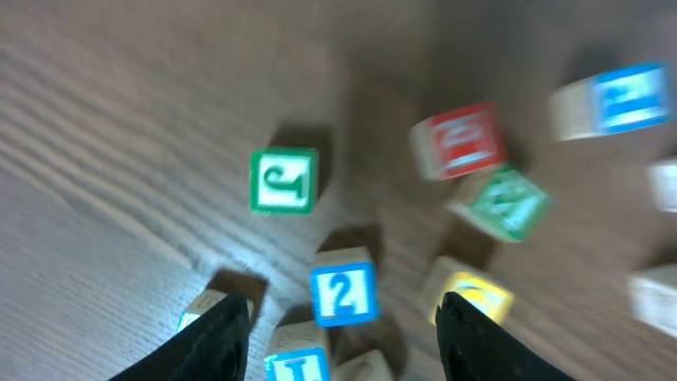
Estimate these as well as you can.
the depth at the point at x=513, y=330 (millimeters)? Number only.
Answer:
203
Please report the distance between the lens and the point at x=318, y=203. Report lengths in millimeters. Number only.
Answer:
193
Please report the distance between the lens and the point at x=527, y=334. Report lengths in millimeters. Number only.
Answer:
203
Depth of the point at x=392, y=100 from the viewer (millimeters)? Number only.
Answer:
190
